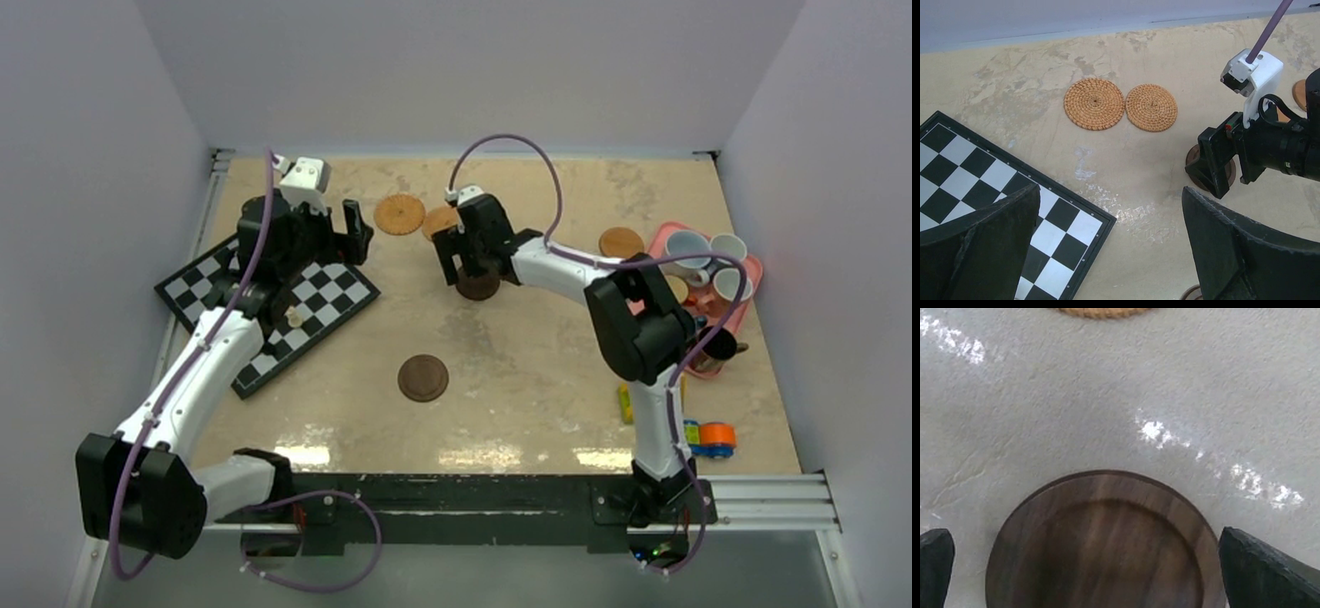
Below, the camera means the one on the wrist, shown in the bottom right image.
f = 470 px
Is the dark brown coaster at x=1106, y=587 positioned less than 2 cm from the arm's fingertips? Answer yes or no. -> No.
